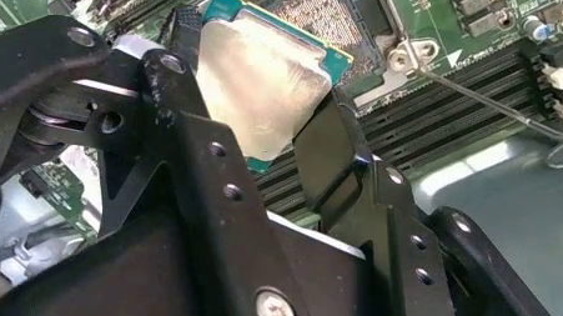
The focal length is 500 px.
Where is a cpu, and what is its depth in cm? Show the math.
Position in the image: (259, 88)
Edges: (201, 27), (309, 117)
Size in the image = sqrt((309 - 201)**2 + (117 - 27)**2) = 141 px
Actual size ~ 4.2 cm
Distance from the camera = focal length * actual size / size in the image = 500 * 4.2 / 141 = 14.9 cm
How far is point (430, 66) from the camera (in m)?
0.209
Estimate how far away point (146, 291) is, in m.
0.064
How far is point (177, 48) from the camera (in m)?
0.123
